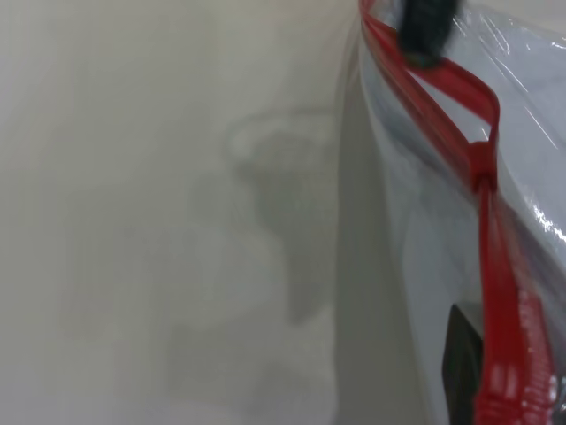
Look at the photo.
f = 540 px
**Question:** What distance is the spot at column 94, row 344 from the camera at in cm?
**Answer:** 22.8 cm

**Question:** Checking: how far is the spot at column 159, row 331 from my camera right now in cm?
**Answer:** 23.0 cm

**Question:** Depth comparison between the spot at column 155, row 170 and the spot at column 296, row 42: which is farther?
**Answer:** The spot at column 296, row 42

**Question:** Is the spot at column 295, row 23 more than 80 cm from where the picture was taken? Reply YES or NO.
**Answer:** NO

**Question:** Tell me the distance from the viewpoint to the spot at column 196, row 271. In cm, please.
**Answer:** 24.6 cm

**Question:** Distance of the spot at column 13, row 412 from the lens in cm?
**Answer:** 21.3 cm

